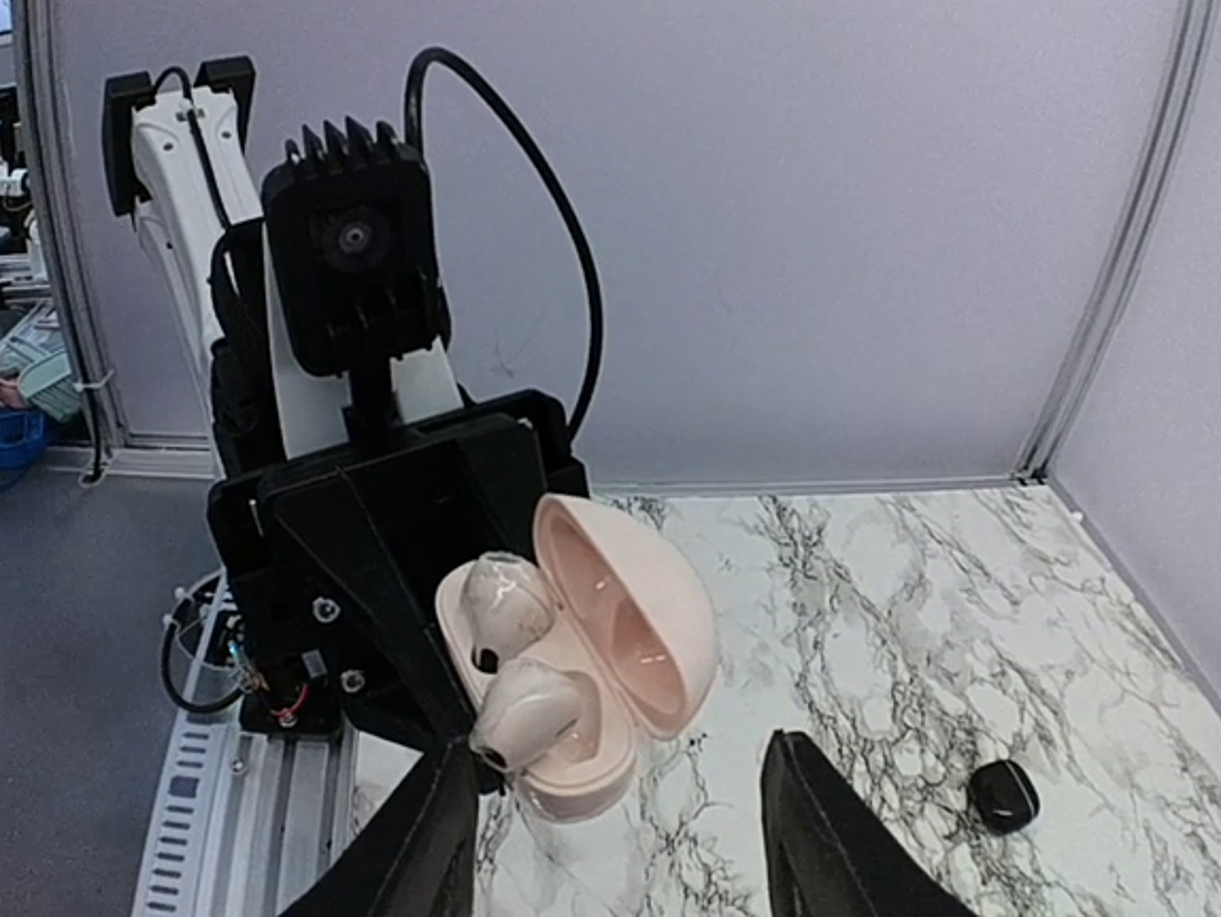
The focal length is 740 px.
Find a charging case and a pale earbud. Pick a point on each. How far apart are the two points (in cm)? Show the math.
Charging case: at (630, 603), depth ≈ 11.1 cm
Pale earbud: at (509, 607), depth ≈ 11.3 cm
Gap in the image plane ≈ 1.9 cm
Depth gap = 11.3 - 11.1 = 0.2 cm
Distance = √(gap in the image plane² + depth gap²) = √(1.9² + 0.2²) = 1.9 cm
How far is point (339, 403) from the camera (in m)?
0.184
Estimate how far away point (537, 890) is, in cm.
34.6
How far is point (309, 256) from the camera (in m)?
0.143
